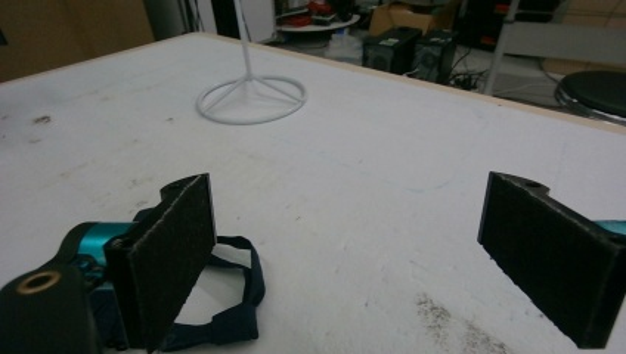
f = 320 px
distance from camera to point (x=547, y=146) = 30.2 cm
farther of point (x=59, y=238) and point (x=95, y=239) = Point (x=59, y=238)
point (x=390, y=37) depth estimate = 167.9 cm
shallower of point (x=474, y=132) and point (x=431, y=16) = Point (x=474, y=132)
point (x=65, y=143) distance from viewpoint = 33.5 cm
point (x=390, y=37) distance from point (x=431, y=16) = 88.6 cm
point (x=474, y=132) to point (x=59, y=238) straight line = 37.2 cm
